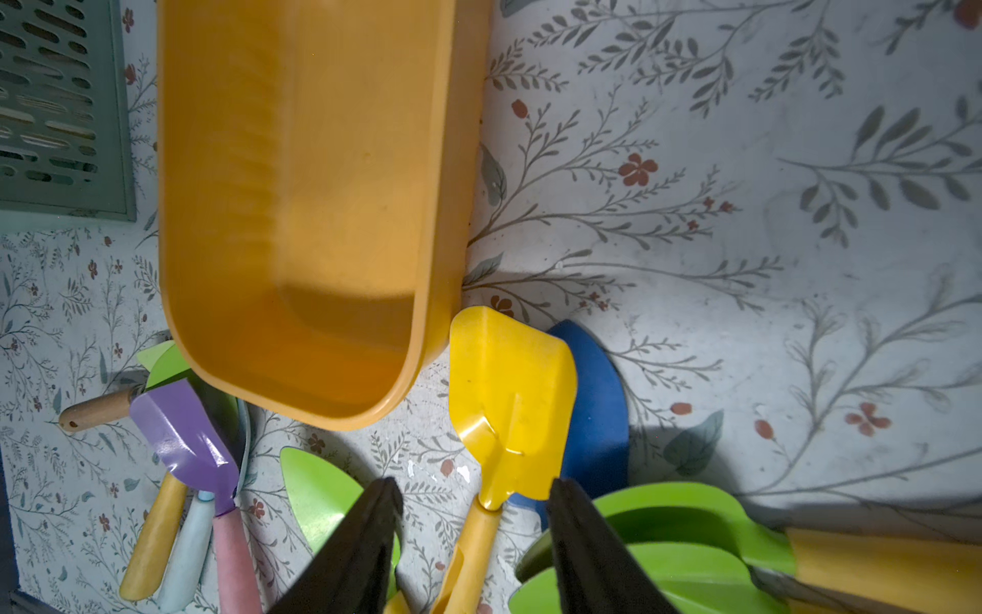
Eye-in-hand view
Moving the pink handle located at (237,576) only sideways to close the gap with the yellow shovel located at (513,369), does it go right or left?
Answer:
Right.
To make the yellow shovel located at (513,369)'s bounding box enclose the pink handle located at (237,576) as well, do you extend it on the left or right side?
Answer:
Left.
